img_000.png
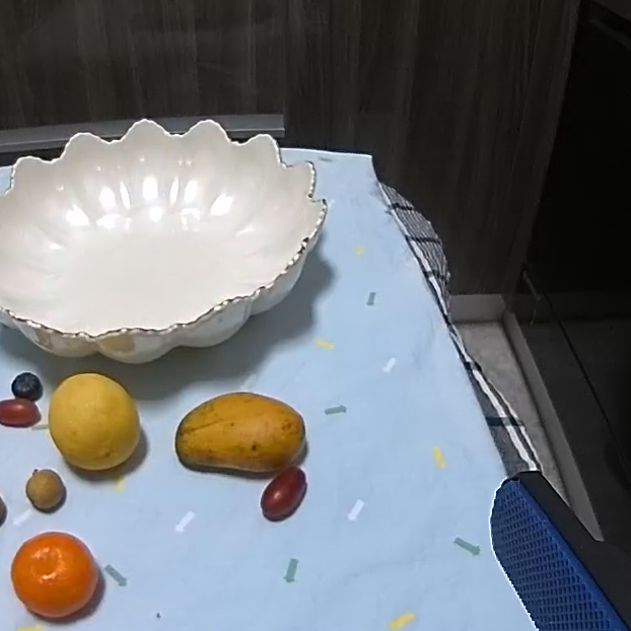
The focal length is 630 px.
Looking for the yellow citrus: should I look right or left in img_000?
left
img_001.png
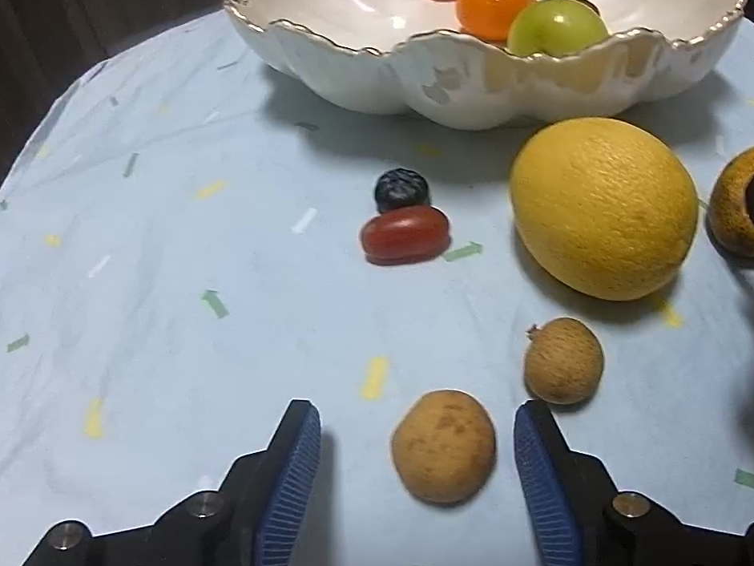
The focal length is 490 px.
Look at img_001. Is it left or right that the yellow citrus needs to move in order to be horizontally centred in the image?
left
